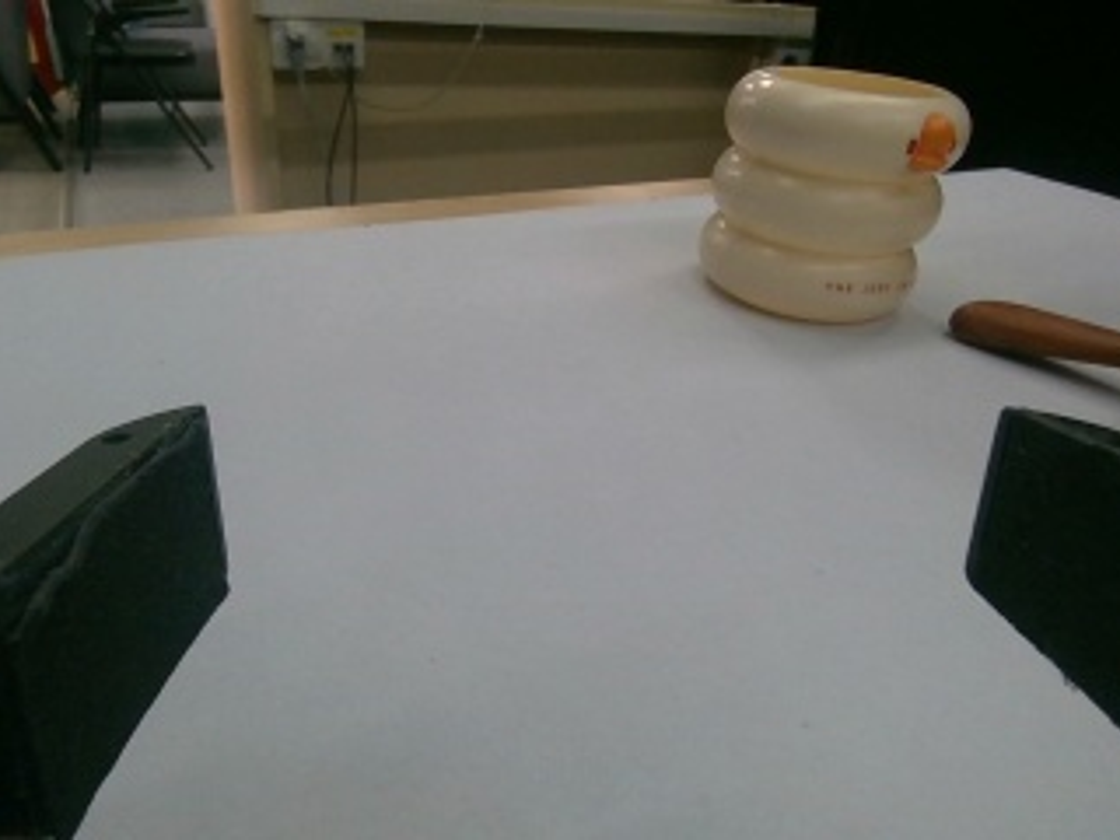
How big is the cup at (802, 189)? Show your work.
Actual size ≈ 9.7 cm
Edges: (716, 172), (936, 216)
Apparent size = sqrt((936 - 716)^2 + (216 - 172)^2) = 224 px
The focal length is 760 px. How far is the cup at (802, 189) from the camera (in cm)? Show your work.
Distance from the camera = focal length * actual size / apparent size = 760 * 9.7 / 224 = 32.9 cm
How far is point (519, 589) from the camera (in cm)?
19.6
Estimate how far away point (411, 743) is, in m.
0.156
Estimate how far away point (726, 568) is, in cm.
20.9
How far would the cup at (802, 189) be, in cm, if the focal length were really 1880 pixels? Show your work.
Distance from the camera = focal length * actual size / apparent size = 1880 * 9.7 / 224 = 81.4 cm
